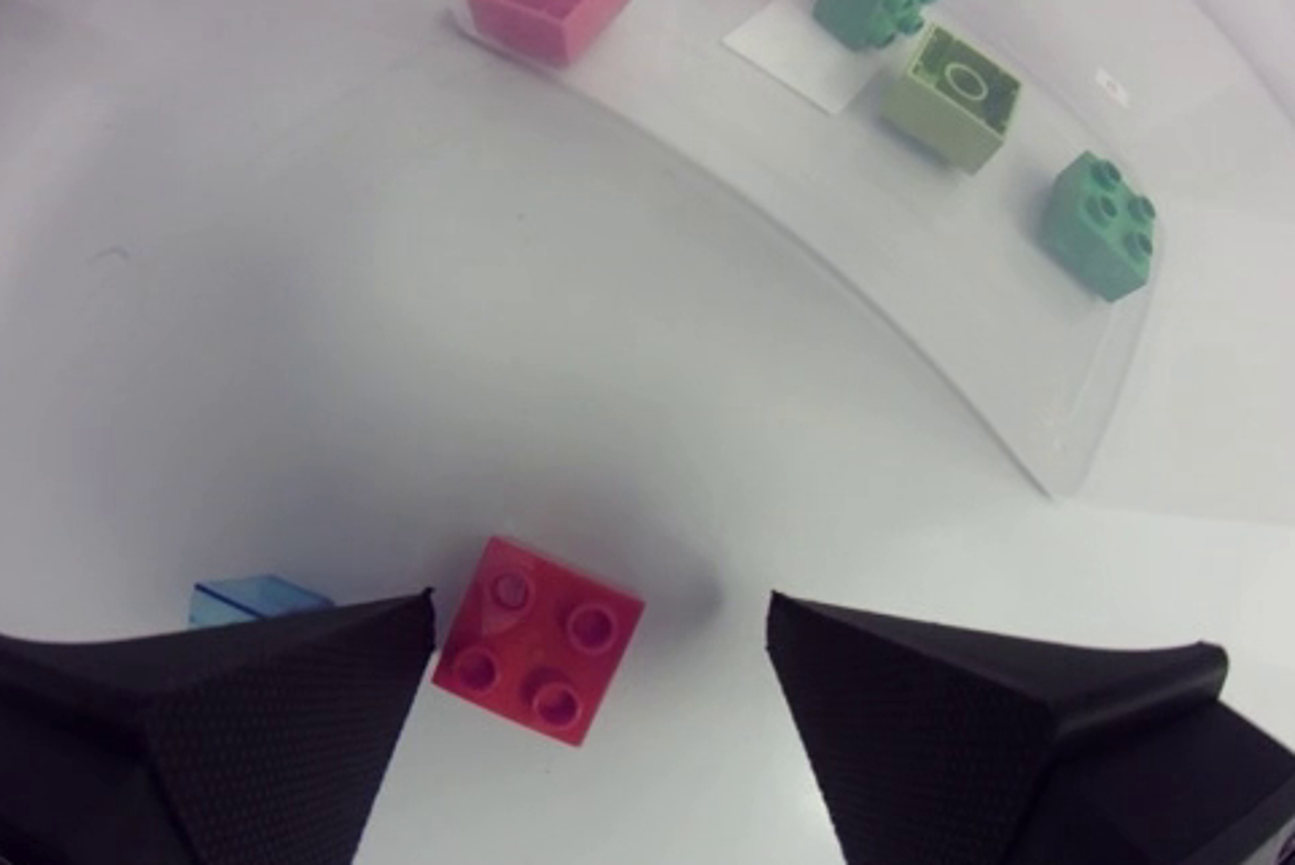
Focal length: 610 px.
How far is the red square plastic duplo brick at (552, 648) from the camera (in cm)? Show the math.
Actual size: about 3.0 cm
Endpoints: (461, 608), (611, 675)
Size in the image = sqrt((611 - 461)^2 + (675 - 608)^2) = 164 px
Distance = focal length * actual size / size in the image = 610 * 3.0 / 164 = 11.2 cm
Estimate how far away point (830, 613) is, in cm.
8.8
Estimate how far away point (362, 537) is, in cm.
12.9
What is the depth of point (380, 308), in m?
0.136
